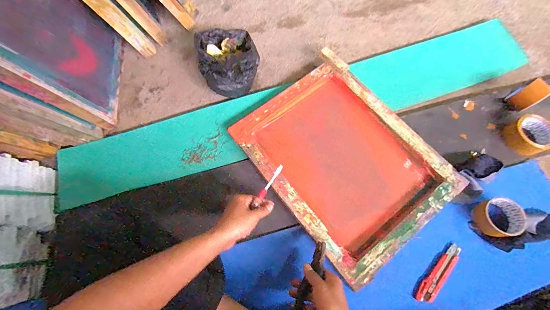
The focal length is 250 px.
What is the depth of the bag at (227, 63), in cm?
69.8
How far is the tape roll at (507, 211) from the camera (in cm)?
56.4
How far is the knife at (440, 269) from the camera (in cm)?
55.6
